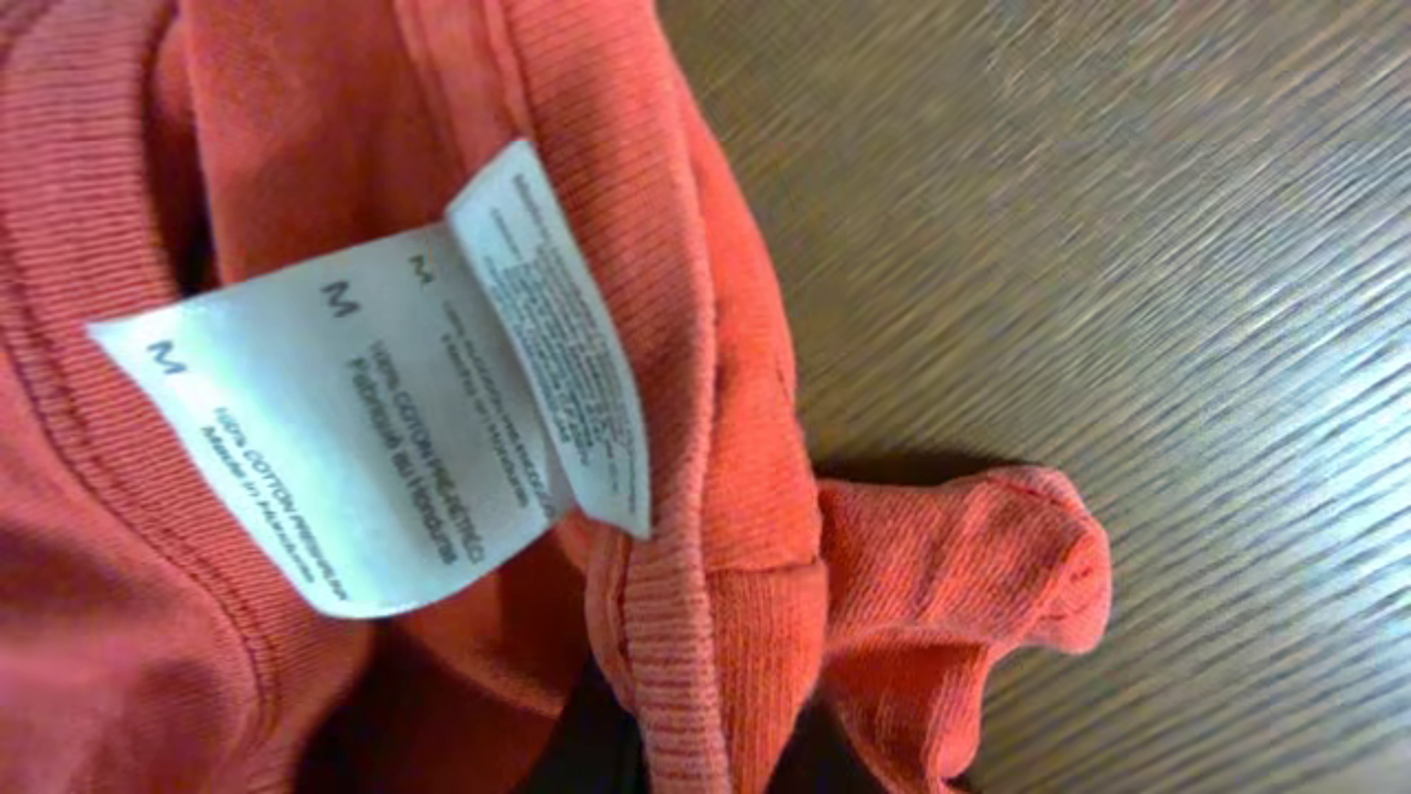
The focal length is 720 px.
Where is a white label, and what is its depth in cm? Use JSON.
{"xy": [400, 431], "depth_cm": 8.5}
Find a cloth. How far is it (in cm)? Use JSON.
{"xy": [237, 135], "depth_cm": 8.7}
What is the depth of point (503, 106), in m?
0.079
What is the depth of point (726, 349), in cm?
8.1
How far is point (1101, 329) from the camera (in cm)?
9.3
